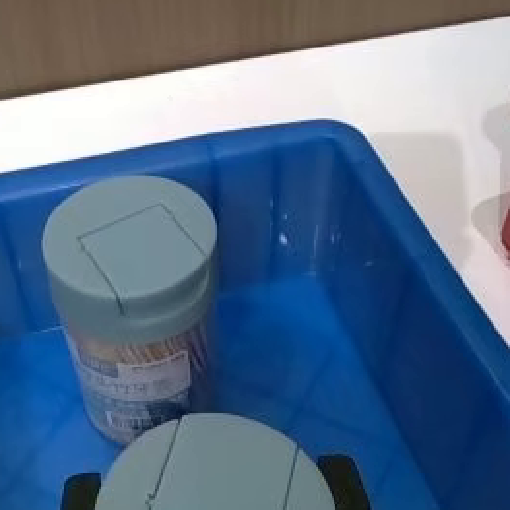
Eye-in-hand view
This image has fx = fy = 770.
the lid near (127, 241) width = 45 mm
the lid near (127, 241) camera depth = 206 mm
